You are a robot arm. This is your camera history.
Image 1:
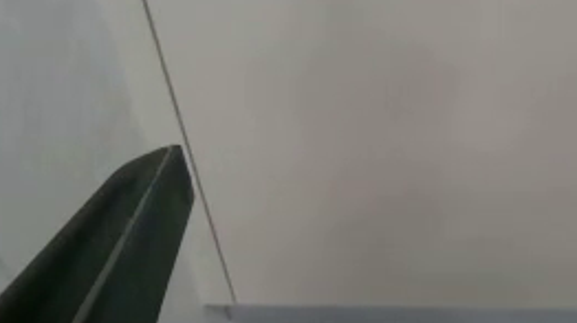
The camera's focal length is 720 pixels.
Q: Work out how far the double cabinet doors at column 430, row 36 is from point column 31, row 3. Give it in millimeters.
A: approximately 265 millimetres
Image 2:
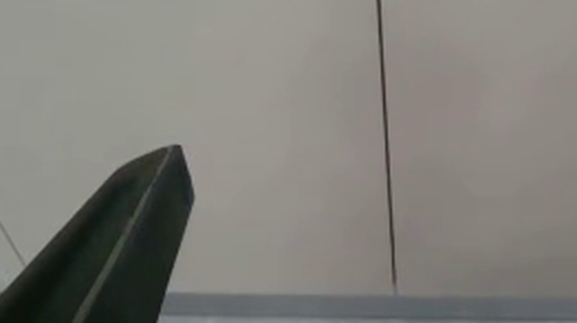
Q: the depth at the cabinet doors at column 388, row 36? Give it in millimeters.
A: approximately 545 millimetres
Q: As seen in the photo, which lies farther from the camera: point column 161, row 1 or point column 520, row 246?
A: point column 520, row 246
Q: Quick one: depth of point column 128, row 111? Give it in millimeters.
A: approximately 632 millimetres
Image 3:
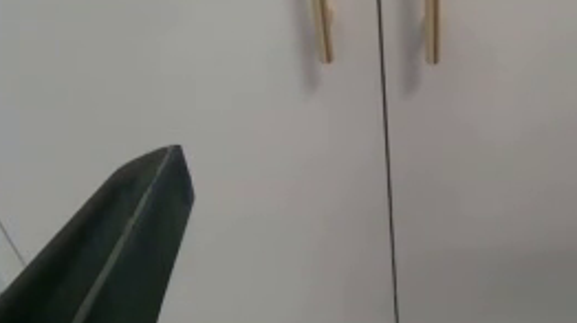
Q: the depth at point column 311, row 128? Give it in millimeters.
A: approximately 614 millimetres
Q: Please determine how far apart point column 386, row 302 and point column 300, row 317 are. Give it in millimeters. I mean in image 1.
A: approximately 150 millimetres
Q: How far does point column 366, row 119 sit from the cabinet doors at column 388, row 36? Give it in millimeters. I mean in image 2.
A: approximately 84 millimetres
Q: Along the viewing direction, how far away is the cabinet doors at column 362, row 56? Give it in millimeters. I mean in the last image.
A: approximately 559 millimetres
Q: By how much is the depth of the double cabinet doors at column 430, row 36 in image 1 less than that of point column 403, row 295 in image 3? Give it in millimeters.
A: 227 millimetres
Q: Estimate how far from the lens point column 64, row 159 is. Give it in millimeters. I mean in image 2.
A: approximately 679 millimetres
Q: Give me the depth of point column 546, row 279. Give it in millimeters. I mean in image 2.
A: approximately 701 millimetres
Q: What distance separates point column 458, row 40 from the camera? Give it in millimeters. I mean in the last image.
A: approximately 535 millimetres
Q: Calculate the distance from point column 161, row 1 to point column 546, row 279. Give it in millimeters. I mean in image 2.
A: approximately 457 millimetres
